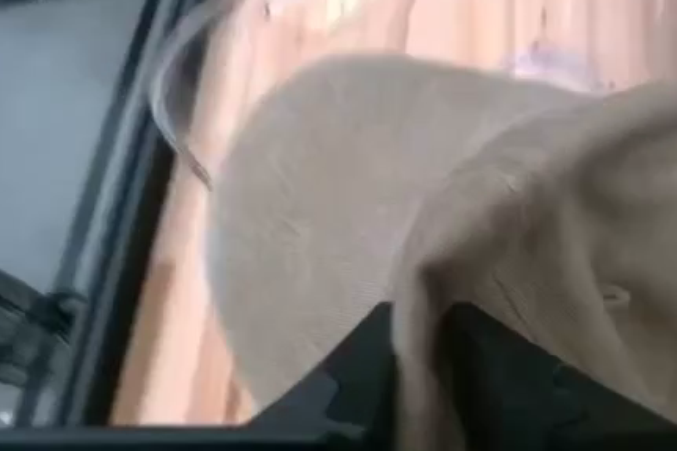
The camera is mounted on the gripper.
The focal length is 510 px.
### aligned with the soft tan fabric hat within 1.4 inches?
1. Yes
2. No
2

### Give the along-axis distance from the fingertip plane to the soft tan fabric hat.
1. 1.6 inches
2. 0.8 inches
2

